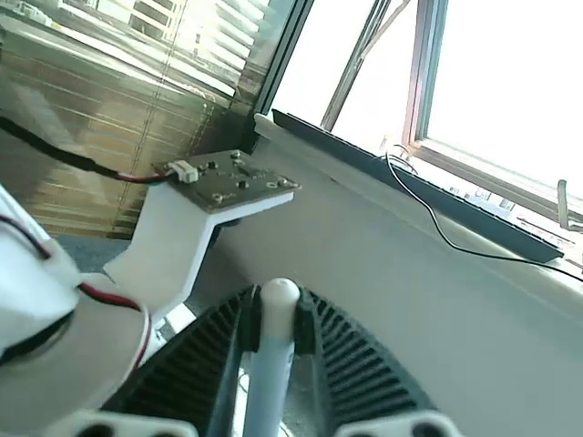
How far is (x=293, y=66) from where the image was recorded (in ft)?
2.392

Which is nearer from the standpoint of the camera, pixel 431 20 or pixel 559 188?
pixel 559 188

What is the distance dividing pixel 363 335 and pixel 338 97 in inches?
30.30

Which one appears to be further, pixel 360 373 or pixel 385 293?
pixel 385 293

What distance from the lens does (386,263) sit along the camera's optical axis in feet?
1.803

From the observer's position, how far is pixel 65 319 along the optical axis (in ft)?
0.426

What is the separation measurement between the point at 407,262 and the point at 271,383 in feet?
1.402

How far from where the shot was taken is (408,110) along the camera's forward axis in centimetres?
96.3

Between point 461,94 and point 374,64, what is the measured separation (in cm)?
22.1

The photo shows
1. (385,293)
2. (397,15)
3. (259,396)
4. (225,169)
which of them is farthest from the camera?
(397,15)

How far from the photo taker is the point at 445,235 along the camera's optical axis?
0.452 m

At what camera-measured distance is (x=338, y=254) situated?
60.7 centimetres

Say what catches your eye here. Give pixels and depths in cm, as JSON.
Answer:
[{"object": "white pen", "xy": [269, 364], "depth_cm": 12.5}]

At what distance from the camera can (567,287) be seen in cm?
38.4

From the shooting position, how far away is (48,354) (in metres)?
0.125

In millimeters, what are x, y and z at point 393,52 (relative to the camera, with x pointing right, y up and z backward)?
(191, 348, -858)

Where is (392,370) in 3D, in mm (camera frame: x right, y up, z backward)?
(20, -33, -91)

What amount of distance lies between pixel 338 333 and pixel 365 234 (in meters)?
0.479
